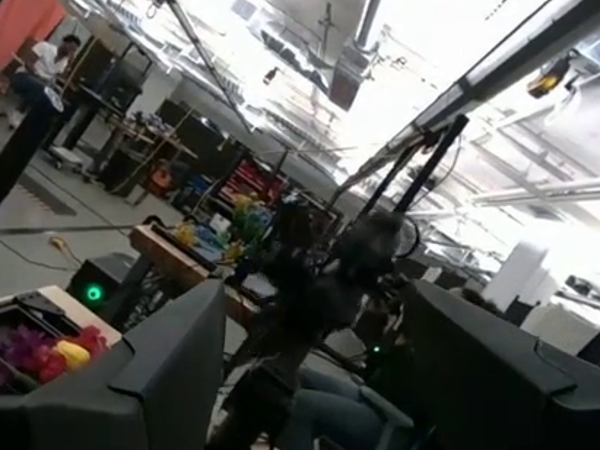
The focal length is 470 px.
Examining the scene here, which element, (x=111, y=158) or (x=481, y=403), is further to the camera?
(x=111, y=158)

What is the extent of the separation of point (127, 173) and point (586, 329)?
186.53 inches

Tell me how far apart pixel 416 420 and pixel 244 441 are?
1.509 meters

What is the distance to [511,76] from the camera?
7.330 ft

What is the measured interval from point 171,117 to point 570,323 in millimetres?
4481

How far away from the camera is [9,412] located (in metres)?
0.033

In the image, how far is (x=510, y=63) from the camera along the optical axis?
2.149 m

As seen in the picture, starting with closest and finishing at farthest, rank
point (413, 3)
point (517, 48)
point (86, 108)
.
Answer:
point (517, 48), point (413, 3), point (86, 108)

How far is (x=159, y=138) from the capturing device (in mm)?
5479

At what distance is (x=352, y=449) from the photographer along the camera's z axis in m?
1.949

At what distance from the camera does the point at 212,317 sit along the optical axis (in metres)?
0.085

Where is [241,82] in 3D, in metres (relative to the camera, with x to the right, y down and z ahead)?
(-0.694, -1.679, 5.535)

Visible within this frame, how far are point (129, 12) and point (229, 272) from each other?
4644 millimetres

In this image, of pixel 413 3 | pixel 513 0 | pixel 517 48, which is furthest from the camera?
pixel 413 3

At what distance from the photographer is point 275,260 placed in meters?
0.563

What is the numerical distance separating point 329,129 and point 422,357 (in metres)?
5.628

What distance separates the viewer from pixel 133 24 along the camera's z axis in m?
5.303

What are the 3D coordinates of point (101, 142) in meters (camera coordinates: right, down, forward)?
(-2.331, -0.967, 5.415)

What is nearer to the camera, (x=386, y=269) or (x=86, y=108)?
(x=386, y=269)

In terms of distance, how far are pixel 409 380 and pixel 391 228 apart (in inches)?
60.78

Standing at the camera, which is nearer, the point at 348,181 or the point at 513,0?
the point at 513,0

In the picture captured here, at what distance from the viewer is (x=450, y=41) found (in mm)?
3575

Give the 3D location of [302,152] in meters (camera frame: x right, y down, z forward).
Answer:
(0.027, -0.860, 5.637)
